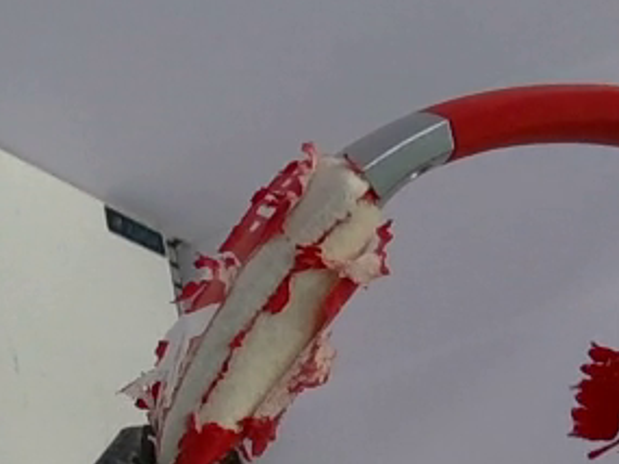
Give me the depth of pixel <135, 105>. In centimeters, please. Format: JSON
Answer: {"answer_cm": 83.1}
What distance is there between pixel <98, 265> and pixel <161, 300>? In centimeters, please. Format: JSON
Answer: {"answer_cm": 11.2}
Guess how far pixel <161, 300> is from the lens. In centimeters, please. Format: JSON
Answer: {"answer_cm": 98.9}
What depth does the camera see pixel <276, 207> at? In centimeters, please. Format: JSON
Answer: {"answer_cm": 12.6}
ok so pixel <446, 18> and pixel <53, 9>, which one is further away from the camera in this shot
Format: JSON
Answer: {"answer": "pixel <446, 18>"}
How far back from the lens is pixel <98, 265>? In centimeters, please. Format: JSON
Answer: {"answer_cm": 90.0}
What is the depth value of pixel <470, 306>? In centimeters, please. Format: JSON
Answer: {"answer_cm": 92.4}
